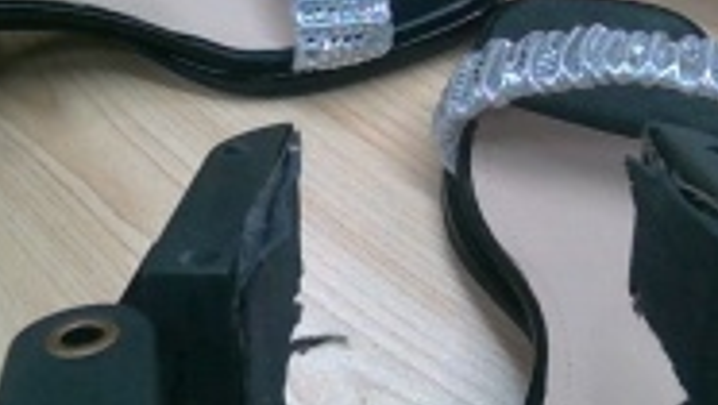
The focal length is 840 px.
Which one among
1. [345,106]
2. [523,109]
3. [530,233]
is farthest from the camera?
[345,106]

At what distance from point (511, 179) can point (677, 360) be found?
13.0 cm

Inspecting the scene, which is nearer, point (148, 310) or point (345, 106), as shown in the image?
point (148, 310)

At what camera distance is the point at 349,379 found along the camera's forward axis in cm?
20.6

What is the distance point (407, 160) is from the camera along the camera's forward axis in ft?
0.81

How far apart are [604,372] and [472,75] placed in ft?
0.28

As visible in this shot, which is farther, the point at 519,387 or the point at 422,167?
the point at 422,167

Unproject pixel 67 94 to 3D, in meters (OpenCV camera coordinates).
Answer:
(-0.095, -0.036, 0.277)

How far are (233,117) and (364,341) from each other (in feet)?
0.30

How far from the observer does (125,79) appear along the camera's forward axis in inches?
11.00

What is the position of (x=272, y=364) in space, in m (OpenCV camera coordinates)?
(-0.008, 0.016, 0.084)

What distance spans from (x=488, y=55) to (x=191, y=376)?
162mm

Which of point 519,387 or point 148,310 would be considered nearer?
point 148,310

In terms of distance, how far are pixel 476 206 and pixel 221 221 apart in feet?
0.47

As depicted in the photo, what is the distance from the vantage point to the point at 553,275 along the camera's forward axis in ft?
0.63

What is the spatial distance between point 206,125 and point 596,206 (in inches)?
4.82

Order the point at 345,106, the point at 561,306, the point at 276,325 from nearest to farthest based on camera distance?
the point at 276,325
the point at 561,306
the point at 345,106

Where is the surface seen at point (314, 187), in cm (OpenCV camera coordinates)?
(-1.2, -0.5, 24.4)

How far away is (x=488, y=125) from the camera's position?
232 mm

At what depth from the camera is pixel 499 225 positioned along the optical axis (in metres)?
0.21

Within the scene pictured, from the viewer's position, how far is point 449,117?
0.727ft

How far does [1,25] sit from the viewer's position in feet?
0.83

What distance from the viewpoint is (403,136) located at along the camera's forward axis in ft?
0.83
